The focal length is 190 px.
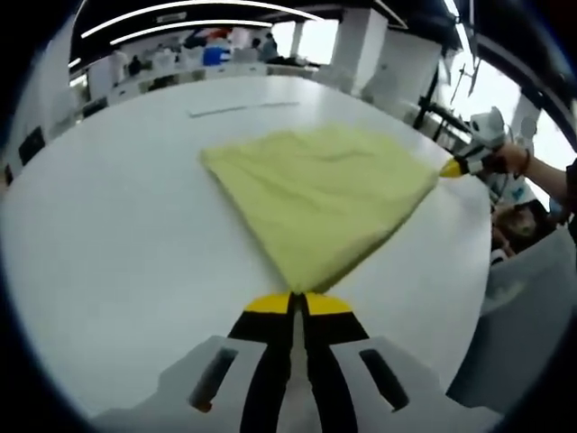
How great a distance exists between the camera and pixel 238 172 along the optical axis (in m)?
0.20

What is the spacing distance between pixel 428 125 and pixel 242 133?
80.83 inches

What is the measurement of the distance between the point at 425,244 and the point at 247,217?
0.19m

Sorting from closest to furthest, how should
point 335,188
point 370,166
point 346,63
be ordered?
point 335,188
point 370,166
point 346,63

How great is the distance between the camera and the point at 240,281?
0.12 metres

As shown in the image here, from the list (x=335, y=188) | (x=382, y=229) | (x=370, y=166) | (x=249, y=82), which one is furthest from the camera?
(x=249, y=82)

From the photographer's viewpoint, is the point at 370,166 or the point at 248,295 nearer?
the point at 248,295

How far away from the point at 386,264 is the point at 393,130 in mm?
479

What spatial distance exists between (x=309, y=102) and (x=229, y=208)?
476mm

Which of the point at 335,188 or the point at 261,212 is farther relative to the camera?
the point at 335,188

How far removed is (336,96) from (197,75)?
2.20 metres

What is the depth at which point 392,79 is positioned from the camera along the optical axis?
10.711 feet

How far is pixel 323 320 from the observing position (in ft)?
0.26

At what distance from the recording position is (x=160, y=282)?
108 mm

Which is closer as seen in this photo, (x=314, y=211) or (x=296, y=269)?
(x=296, y=269)

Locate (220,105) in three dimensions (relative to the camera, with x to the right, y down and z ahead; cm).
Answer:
(-18.4, -26.1, 38.7)

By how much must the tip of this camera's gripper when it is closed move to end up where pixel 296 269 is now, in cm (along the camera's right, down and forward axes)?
(0.3, -1.1, 0.6)

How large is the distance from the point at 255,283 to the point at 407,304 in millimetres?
125

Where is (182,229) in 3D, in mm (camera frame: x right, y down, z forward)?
(-98, 15, 144)

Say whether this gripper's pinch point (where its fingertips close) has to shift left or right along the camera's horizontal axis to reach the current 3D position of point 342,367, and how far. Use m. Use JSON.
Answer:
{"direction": "right", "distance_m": 0.018}

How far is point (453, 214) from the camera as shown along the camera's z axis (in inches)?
9.25

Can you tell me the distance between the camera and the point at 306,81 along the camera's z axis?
878 mm

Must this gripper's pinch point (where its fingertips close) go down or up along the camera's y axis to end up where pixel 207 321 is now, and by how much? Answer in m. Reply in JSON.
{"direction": "down", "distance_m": 0.020}

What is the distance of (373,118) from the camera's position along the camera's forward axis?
0.52m

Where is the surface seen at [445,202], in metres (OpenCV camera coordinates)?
(0.256, -0.017, 0.254)

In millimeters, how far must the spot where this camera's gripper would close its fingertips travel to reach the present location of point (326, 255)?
36

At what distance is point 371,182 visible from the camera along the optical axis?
232mm
